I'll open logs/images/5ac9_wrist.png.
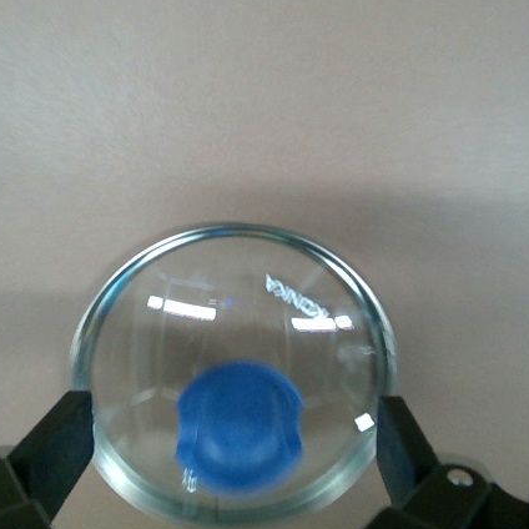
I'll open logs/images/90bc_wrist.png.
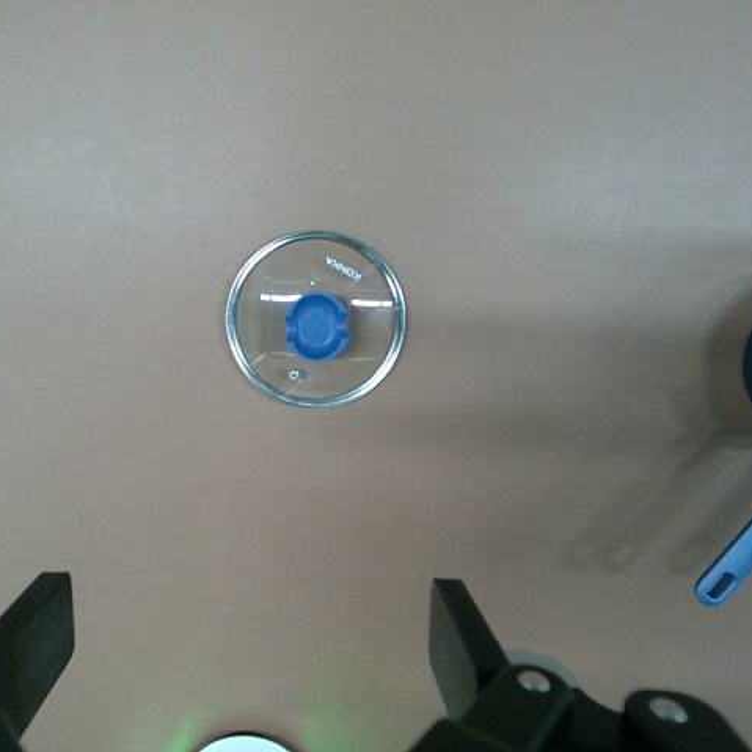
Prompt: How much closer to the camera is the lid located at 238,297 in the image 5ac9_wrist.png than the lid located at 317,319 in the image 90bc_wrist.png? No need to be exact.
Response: 28 cm

